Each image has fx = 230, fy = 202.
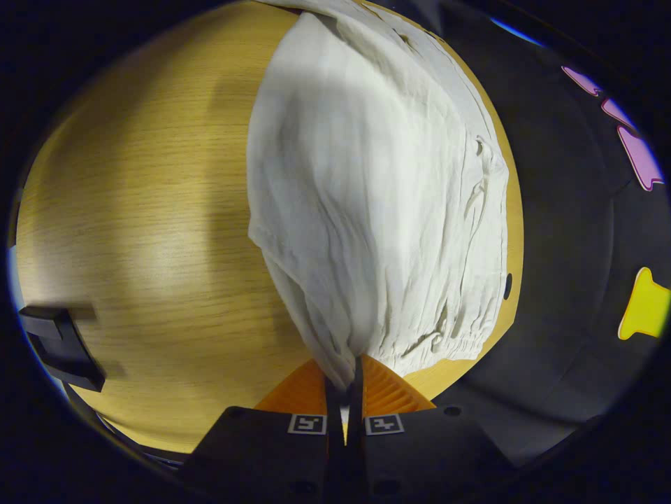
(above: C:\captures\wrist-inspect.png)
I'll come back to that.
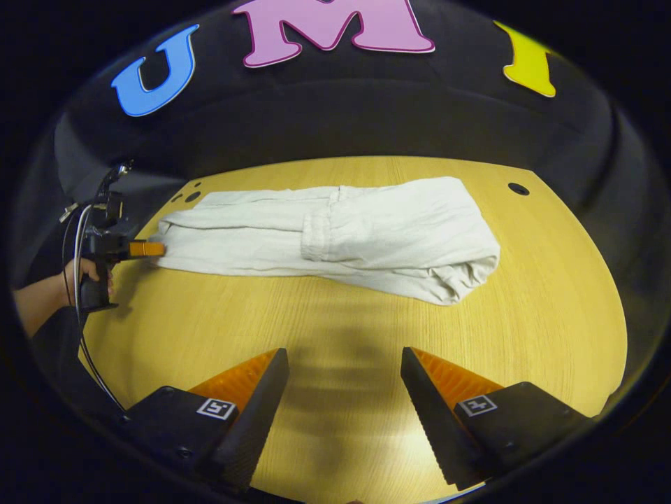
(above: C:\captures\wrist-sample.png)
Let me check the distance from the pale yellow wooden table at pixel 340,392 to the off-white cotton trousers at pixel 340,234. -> 0.215 m
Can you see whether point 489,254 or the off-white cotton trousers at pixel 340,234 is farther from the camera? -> The off-white cotton trousers at pixel 340,234
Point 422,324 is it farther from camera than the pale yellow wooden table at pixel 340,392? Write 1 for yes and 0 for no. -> 1
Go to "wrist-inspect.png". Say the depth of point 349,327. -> 0.119 m
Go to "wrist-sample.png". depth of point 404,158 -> 0.485 m
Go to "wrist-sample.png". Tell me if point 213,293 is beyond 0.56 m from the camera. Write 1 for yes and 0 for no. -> 0
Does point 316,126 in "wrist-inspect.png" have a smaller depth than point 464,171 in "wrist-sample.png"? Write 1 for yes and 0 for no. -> 1
